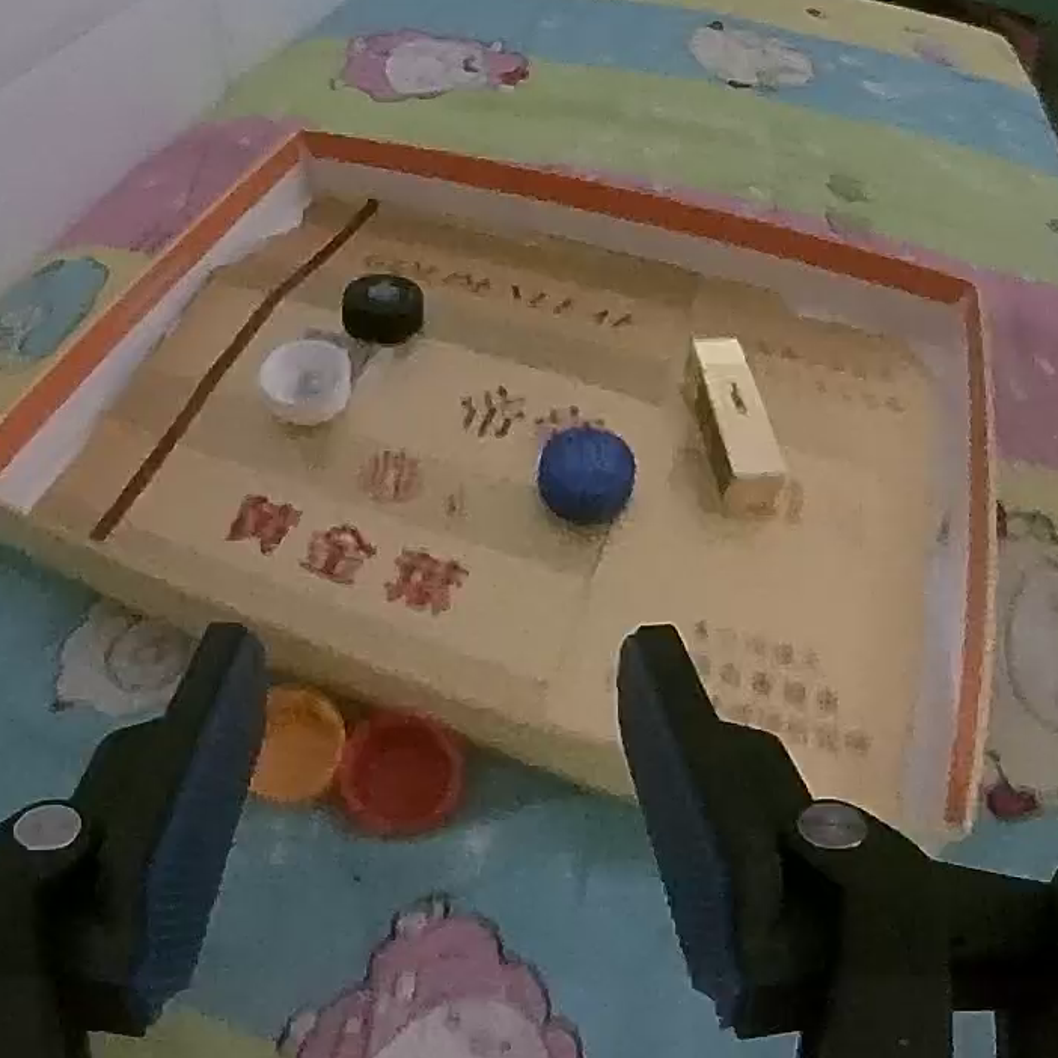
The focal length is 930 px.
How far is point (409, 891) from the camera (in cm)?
20.5
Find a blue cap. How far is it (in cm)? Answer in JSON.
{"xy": [587, 464], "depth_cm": 27.9}
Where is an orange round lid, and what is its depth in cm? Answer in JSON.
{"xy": [302, 724], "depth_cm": 23.0}
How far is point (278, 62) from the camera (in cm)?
54.7
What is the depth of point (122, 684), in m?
0.245
